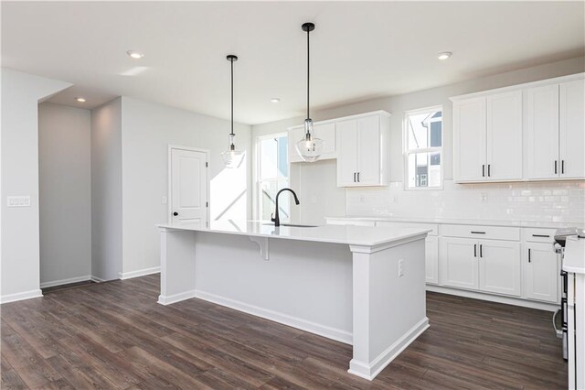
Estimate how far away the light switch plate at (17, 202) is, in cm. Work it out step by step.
Opposite edges: (6, 201), (30, 201)
Real size ~ 28.3 cm
Apparent size = 30 - 6 = 24 px
Focal length ~ 340 px
Depth = focal length * real size / apparent size = 340 * 28.3 / 24 = 400.9 cm
